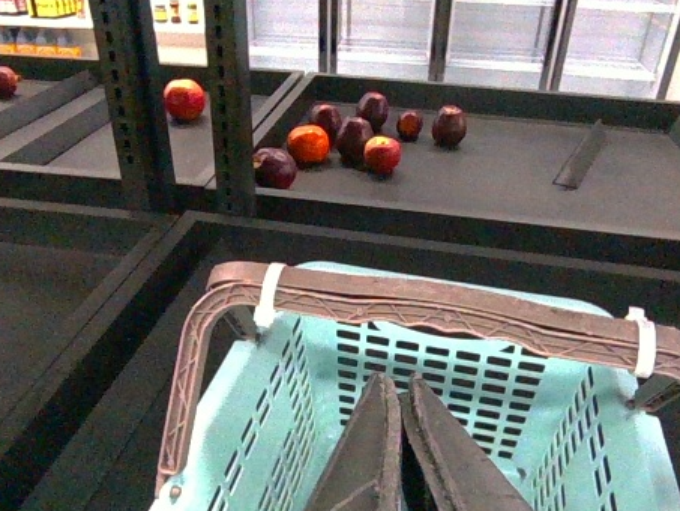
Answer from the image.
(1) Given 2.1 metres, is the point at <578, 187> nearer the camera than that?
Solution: yes
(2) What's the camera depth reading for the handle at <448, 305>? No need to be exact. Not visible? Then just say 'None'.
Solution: It's roughly 0.31 metres from the lens.
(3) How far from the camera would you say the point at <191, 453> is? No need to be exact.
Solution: It's about 0.34 metres away.
